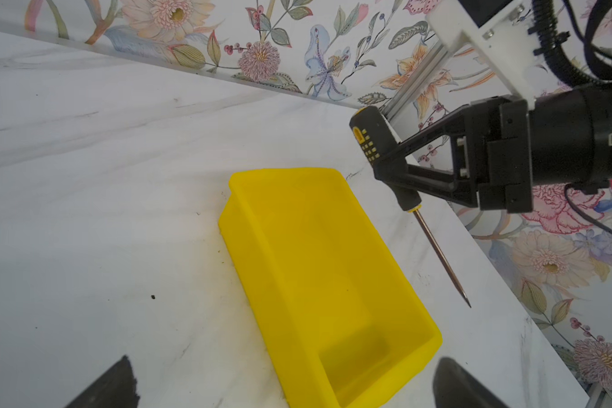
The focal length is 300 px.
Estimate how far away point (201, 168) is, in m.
0.400
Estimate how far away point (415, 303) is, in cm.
34.2
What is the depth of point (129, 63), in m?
0.451
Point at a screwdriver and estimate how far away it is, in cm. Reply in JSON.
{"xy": [408, 203], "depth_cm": 25.4}
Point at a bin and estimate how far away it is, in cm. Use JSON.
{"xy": [259, 278], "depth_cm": 29.4}
